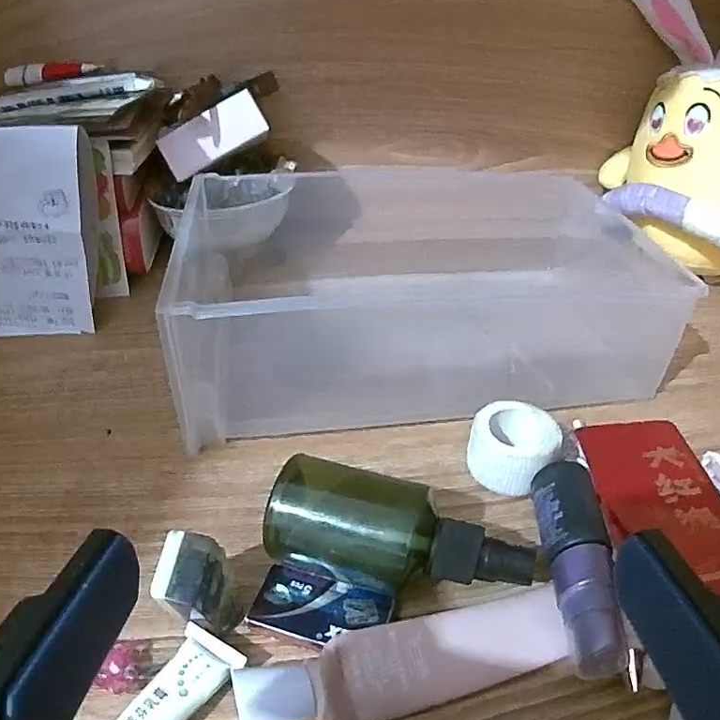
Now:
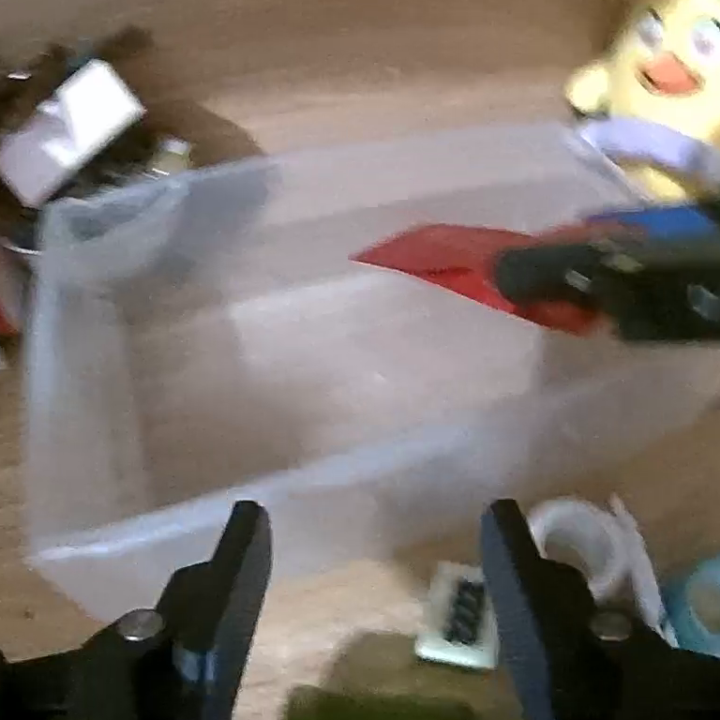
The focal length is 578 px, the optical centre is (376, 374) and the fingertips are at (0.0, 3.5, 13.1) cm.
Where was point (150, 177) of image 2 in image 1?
[269, 174]
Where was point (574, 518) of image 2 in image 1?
[531, 414]
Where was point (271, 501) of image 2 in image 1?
[327, 310]
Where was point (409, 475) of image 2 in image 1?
[432, 329]
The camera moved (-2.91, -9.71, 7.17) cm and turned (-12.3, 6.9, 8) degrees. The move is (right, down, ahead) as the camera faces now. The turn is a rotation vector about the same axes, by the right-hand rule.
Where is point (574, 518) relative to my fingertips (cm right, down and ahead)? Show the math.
Same point in image 1: (531, 414)
Lens distortion: large, but it has little effect on this depth
Corrected for the turn = (531, 414) rotated by (12.3, -6.9, -8) degrees = (455, 273)
Shift in y = 273 - 518 = -245 px
Pixels from centre = 273 - 374 = -101 px
Depth = (focal length * move down - pixels from centre * move ahead) / shift = (578 * (-9.71) - (-101) * 7.17) / (-245) = (-5612.38 - (-724.17)) / (-245) = -4888.21 / (-245) = 20.0 cm
Right of the camera: about 7.3 cm
Down from the camera: about 5.3 cm
From the fingertips = (right, down, depth) - fingertips = (7.3, 5.3, 20.0) - (0.0, 3.5, 13.1) = (7.3, 1.8, 6.9) cm
Would closing now pinch that exact spot? no
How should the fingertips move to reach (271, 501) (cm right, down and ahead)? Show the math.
Same point in image 1: (327, 310)
Lens distortion: small
Corrected for the turn = (327, 310) rotated by (12.3, -6.9, -8) degrees = (234, 190)
Shift in y = 190 - 501 = -311 px
Pixels from centre = 190 - 374 = -184 px
Depth = (focal length * move down - pixels from centre * move ahead) / shift = (578 * (-9.71) - (-184) * 7.17) / (-311) = (-5612.38 - (-1319.28)) / (-311) = -4293.1 / (-311) = 13.8 cm
Right of the camera = (x - centre x) * depth / focal length = (271 - 376) * 13.8 / 578 = -2.5 cm
Down from the camera = (y - centre y) * depth / focal length = (501 - 374) * 13.8 / 578 = 3.0 cm
From the fingertips = (right, down, depth) - fingertips = (-2.5, 3.0, 13.8) - (0.0, 3.5, 13.1) = (-2.5, -0.5, 0.7) cm
Would closing now pinch that exact spot? maybe
